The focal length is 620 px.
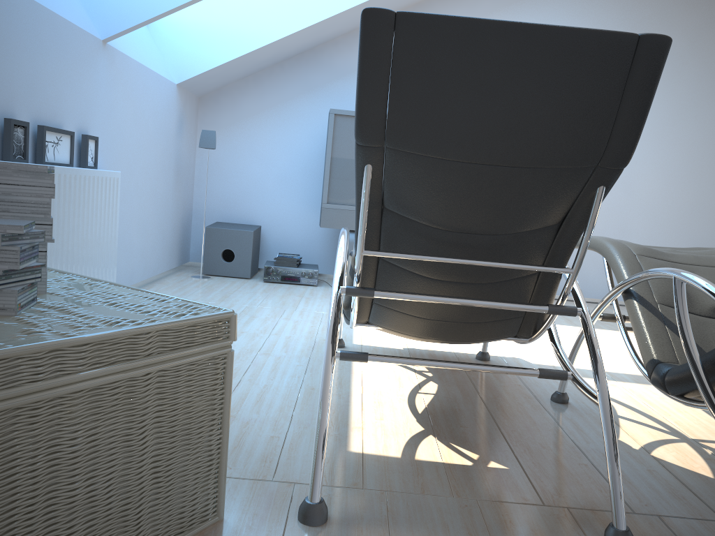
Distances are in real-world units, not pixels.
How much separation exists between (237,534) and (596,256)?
490 centimetres

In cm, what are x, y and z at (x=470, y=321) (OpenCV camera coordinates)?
(38, 18, 207)

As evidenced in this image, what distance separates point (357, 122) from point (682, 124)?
4.92m

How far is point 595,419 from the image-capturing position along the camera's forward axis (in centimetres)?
245

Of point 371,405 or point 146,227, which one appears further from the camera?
point 146,227

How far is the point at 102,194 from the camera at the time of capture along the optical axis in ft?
10.8

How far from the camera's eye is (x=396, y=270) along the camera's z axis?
6.45 ft

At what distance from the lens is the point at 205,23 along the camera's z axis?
4725mm

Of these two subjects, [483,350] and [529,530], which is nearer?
[529,530]

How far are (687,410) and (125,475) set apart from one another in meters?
2.39

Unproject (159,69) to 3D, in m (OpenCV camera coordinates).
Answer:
(-1.42, -1.43, 4.45)

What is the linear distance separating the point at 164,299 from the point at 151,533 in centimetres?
51

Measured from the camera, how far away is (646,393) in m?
2.89

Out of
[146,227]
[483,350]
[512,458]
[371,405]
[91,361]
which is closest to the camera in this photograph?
[91,361]

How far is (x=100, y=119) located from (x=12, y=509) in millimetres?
2881

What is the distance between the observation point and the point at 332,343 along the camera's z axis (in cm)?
174

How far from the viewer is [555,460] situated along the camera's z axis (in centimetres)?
202

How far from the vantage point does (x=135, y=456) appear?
1.23m

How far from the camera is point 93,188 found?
10.4ft

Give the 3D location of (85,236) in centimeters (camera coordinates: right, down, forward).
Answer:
(-138, -16, 314)

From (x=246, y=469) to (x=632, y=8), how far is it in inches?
209

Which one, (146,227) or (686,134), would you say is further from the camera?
(686,134)

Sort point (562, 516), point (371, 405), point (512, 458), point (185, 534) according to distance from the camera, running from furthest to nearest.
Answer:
point (371, 405)
point (512, 458)
point (562, 516)
point (185, 534)
